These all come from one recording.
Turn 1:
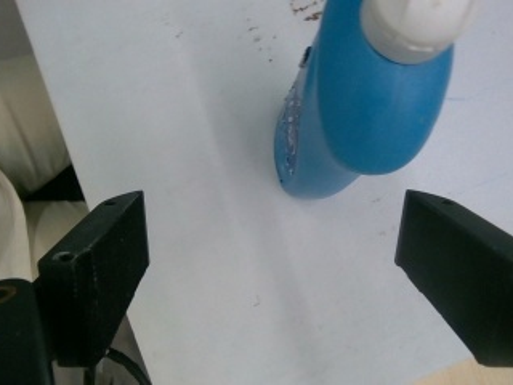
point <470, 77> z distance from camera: 30.7 centimetres
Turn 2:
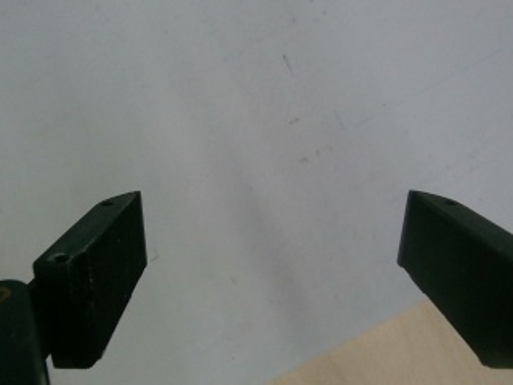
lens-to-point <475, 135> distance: 23.9 centimetres
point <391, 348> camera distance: 22.7 centimetres
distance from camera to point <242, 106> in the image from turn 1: 29.3 centimetres
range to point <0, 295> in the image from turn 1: 6.3 centimetres
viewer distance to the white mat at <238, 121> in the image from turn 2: 23.3 centimetres
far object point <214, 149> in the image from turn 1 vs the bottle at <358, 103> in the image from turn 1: Point <214, 149> in the image from turn 1
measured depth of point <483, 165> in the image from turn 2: 23.8 centimetres
